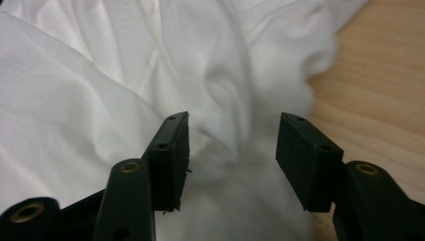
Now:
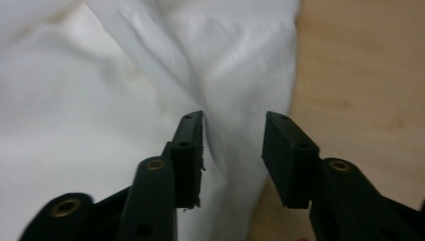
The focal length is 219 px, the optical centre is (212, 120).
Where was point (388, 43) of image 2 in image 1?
out of view
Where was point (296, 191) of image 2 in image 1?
on the gripper
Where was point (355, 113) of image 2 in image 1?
out of view
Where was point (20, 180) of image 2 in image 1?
[160, 79]
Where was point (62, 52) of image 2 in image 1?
out of view
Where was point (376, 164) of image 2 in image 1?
out of view
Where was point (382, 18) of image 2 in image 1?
out of view
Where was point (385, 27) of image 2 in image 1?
out of view
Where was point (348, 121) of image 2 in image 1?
out of view
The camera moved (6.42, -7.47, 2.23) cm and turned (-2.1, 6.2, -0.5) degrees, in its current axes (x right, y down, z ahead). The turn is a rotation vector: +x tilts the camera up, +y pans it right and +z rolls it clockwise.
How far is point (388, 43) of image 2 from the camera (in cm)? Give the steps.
Same point in image 1: out of view, so can't triangulate
Estimated depth ≈ 16.6 cm
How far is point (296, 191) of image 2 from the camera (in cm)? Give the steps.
Same point in image 1: it moves with the camera, so can't triangulate
Estimated depth ≈ 7.5 cm
